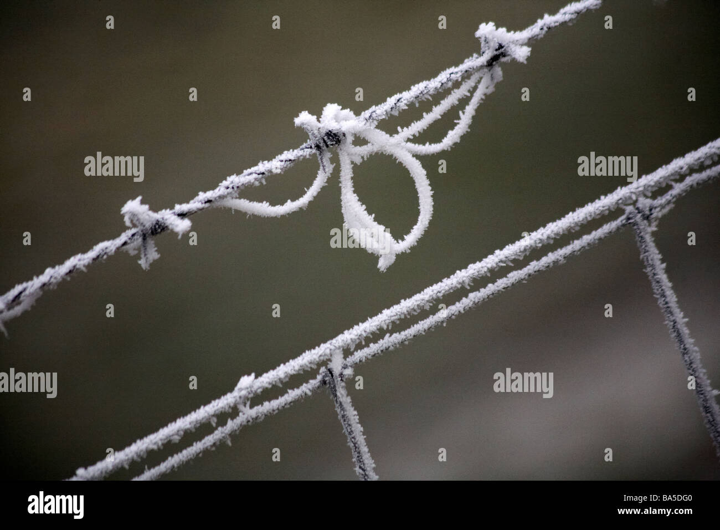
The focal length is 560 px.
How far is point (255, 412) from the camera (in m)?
0.263
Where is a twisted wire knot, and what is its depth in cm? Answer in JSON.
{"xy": [150, 228], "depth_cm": 24.3}
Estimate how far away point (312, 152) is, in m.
0.246
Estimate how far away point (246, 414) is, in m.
0.263
